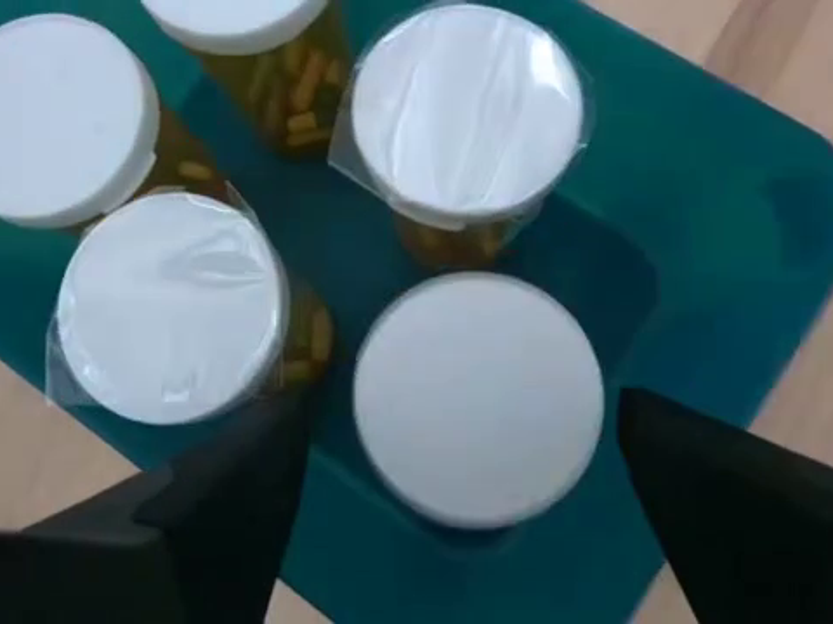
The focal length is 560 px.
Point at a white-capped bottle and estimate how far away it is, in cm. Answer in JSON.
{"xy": [478, 397], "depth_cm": 9.8}
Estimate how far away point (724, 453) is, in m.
0.077
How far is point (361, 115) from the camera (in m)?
0.110
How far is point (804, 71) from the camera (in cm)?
18.1
